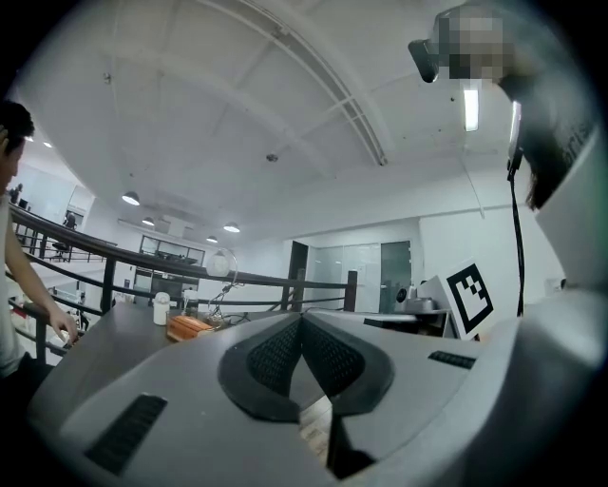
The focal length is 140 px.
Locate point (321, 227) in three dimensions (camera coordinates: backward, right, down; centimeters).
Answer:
(-316.0, 43.5, -35.3)

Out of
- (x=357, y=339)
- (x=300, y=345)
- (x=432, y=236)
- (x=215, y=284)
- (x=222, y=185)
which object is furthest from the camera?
(x=215, y=284)

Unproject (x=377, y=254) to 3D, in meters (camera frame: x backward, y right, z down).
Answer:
(-3.961, 2.241, 0.321)

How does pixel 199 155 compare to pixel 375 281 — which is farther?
pixel 375 281

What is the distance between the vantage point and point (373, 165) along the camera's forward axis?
8.838ft

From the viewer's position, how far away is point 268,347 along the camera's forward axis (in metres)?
0.07

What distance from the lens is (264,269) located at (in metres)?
5.00

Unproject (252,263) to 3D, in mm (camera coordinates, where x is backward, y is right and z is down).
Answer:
(-5265, -1891, 773)

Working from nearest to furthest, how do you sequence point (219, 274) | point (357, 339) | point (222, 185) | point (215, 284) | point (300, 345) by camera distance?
point (357, 339) < point (300, 345) < point (219, 274) < point (222, 185) < point (215, 284)

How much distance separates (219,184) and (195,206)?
1.80 m

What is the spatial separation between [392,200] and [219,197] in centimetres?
469.8

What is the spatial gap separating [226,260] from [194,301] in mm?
260

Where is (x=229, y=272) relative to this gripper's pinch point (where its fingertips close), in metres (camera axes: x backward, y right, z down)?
(-0.677, -0.436, 0.117)

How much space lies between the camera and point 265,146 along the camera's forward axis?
2.58m

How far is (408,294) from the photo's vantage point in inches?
5.21

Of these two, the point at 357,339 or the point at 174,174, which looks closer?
the point at 357,339

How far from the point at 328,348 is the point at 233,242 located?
6083mm

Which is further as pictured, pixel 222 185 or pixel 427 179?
pixel 222 185

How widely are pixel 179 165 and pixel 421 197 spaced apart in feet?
17.80

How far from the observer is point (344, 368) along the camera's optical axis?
0.06 metres

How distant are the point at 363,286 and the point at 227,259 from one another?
4.13 m

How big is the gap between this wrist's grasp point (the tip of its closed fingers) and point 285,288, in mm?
1324

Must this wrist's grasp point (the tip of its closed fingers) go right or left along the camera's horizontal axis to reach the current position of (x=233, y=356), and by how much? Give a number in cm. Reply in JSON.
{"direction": "left", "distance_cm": 4.0}

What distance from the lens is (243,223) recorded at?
5235 mm

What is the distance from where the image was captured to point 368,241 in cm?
416.1

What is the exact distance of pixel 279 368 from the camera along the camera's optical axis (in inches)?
3.00

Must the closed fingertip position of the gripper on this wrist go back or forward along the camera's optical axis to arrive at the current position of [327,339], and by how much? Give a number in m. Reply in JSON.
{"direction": "back", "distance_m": 0.032}
